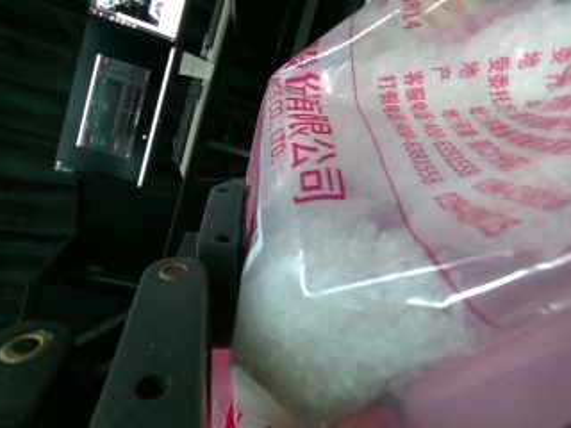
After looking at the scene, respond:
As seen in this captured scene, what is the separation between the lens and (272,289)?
0.078m

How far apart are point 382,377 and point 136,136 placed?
179.3cm

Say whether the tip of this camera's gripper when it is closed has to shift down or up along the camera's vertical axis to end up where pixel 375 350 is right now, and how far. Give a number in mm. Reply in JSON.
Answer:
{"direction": "down", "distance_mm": 23}

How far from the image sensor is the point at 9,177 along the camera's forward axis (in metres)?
2.048

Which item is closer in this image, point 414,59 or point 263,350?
point 263,350

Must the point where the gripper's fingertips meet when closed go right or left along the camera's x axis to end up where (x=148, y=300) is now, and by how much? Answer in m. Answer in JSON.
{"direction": "left", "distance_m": 0.029}

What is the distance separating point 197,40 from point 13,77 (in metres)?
1.054

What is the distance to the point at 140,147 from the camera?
1.702 meters

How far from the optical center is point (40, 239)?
84.82 inches

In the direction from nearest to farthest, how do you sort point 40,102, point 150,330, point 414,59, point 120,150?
1. point 150,330
2. point 414,59
3. point 120,150
4. point 40,102

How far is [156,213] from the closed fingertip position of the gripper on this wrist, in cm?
186.4

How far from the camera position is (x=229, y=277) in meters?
0.085

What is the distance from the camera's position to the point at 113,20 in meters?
1.571

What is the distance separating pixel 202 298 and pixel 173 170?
182.1 centimetres

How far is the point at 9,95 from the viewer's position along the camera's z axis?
1.945 m

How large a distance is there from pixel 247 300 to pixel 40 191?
8.023 feet

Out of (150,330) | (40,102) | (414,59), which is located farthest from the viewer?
(40,102)

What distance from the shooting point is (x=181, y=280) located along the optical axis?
76 millimetres

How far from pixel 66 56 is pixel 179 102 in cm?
77.6

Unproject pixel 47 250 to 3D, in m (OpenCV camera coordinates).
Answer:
(-1.390, 0.214, 2.175)

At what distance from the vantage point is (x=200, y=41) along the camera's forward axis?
5.533ft

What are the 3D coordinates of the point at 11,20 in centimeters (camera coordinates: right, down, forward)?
(-138.1, -97.7, 186.2)

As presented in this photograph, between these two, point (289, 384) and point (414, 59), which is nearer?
point (289, 384)

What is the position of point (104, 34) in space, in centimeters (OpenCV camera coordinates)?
(-75.7, -74.9, 156.9)

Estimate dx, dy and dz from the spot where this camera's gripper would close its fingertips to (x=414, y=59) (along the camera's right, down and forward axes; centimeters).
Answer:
(4.9, -6.5, 4.9)

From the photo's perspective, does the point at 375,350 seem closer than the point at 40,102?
Yes
